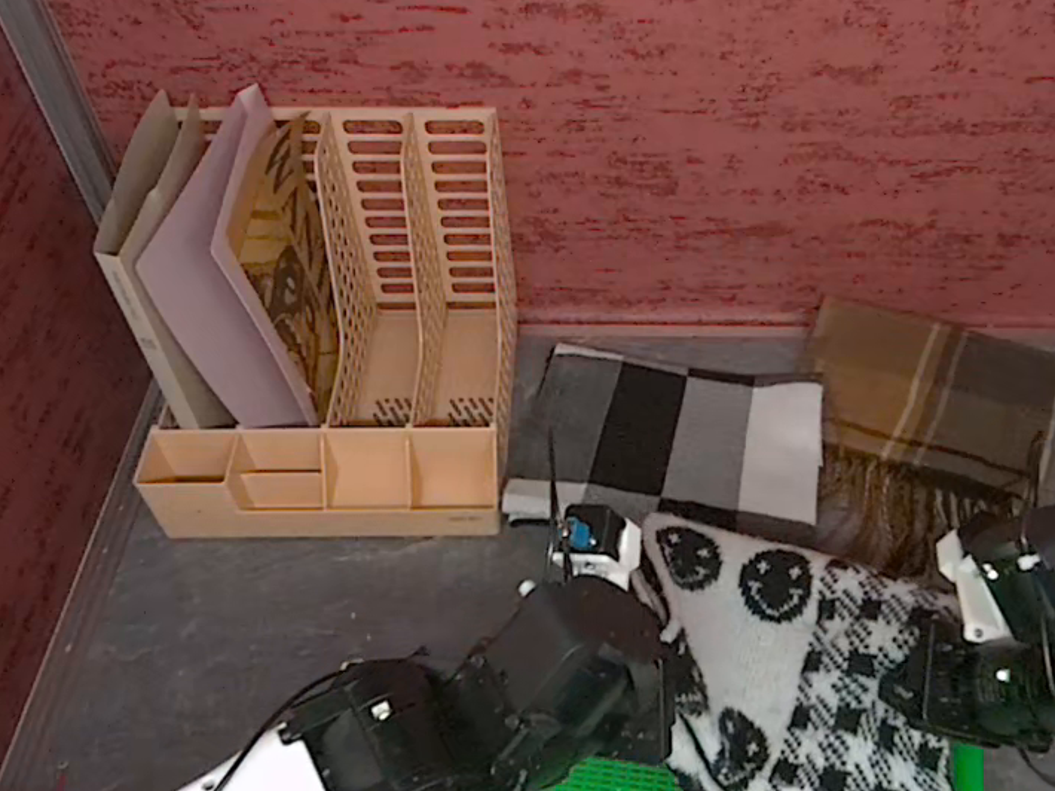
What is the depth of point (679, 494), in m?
1.078
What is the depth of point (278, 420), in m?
1.035
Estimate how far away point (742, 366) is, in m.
1.208
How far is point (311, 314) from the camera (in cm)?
106.6
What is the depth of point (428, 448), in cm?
102.5
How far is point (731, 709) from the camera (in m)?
0.781
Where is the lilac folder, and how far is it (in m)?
(238, 365), 1.012 m
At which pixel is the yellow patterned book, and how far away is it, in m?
(278, 250), 1.012 m
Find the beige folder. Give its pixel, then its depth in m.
(186, 402), 0.993 m
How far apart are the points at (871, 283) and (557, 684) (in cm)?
82.4
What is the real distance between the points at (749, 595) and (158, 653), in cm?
54.4
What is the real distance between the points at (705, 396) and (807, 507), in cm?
17.3
